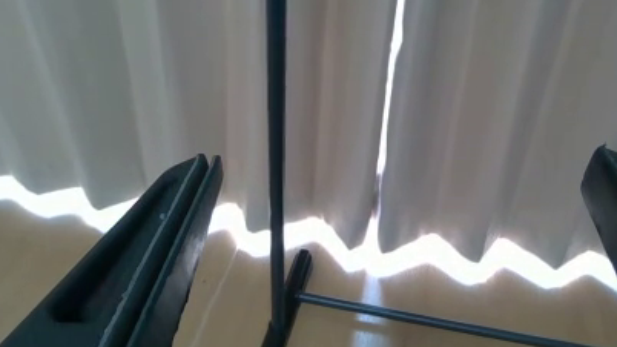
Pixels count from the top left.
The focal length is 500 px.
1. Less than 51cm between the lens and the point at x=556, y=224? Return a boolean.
false
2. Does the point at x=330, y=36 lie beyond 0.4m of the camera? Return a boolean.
true
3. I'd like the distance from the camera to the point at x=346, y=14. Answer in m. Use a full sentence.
The distance between the lens and the point at x=346, y=14 is 0.878m.
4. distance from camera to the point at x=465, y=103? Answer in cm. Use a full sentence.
The z-distance from the camera to the point at x=465, y=103 is 92.2cm.
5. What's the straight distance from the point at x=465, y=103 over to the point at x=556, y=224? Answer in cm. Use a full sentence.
The point at x=465, y=103 and the point at x=556, y=224 are 34.2cm apart.
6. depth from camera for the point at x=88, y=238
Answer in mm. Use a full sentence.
From the lens, the point at x=88, y=238 is about 1165mm away.
